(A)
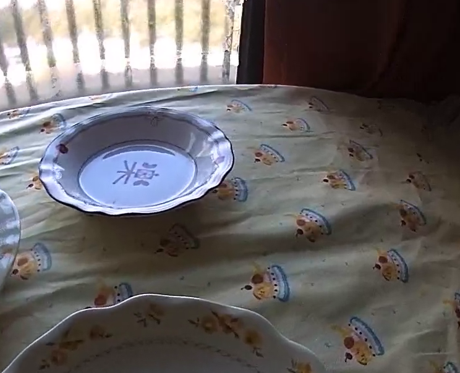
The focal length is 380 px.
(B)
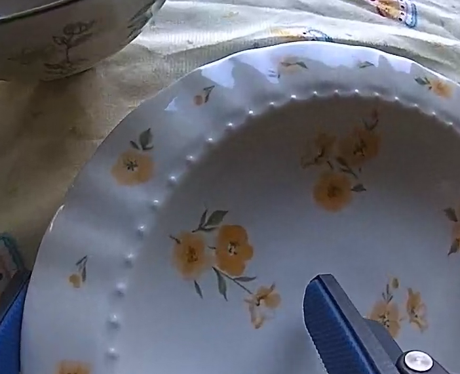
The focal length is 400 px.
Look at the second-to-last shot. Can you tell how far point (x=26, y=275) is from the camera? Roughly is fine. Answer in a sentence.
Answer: As far as I can tell, point (x=26, y=275) is 25 cm from the camera.
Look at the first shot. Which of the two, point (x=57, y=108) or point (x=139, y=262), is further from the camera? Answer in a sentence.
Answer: Comparing how far point (x=57, y=108) and point (x=139, y=262) are from the camera, the farther is point (x=57, y=108).
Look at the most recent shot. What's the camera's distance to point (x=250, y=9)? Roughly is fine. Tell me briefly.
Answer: The picture puts point (x=250, y=9) at a depth of 19 cm.
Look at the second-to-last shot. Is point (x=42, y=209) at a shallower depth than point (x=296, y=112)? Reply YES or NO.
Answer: YES
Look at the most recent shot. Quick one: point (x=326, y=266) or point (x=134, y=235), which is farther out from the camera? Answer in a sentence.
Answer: Seen from the camera, of point (x=134, y=235) and point (x=326, y=266) the further one is point (x=326, y=266).
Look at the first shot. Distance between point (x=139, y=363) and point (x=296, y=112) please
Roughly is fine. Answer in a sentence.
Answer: A straight line from point (x=139, y=363) to point (x=296, y=112) would be 38 cm long.
